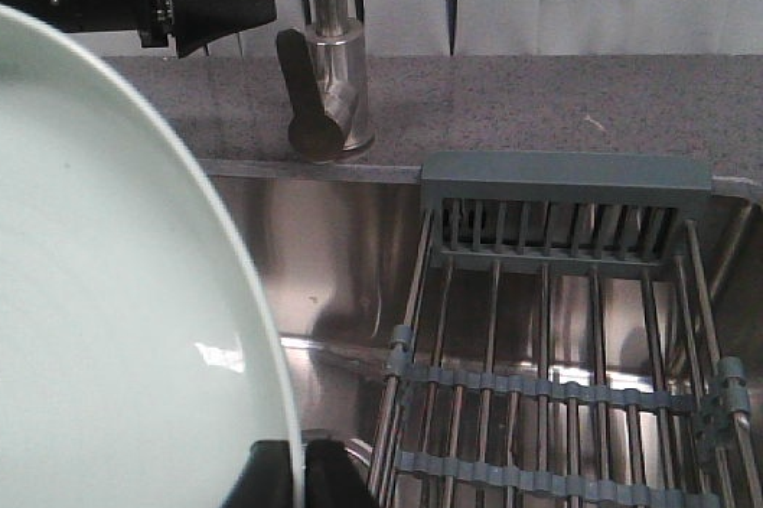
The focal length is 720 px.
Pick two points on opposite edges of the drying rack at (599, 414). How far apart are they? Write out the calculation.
Real size: about 18.5 cm
Edge pixels: (379, 410), (747, 418)
Size in the image = sqrt((747 - 379)^2 + (418 - 410)^2) = 368 px
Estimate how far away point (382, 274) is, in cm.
62.0
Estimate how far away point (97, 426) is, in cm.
16.1
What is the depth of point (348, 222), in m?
0.59
